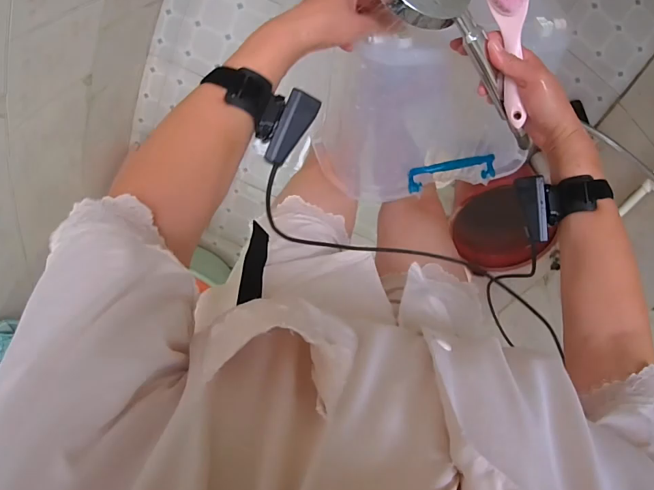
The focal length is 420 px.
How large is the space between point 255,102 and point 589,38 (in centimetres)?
102.1

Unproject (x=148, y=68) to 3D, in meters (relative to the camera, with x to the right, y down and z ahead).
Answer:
(-0.567, -0.534, 1.140)

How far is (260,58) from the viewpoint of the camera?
0.32m

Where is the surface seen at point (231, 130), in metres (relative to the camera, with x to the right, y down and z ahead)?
(-0.076, -0.088, 0.315)

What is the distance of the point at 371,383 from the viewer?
228 millimetres

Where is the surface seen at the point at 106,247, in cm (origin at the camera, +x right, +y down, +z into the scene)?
(-12.5, 0.4, 21.4)

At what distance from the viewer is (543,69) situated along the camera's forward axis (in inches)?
14.50

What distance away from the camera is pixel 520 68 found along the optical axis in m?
0.36

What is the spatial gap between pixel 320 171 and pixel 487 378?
1.677ft

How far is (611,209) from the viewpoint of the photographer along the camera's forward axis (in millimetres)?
340

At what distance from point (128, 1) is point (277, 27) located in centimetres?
74.2

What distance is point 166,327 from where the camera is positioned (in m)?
0.20

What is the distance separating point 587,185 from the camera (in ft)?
1.15

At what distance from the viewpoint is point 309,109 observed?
1.162ft

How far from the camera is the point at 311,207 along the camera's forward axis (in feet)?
1.96
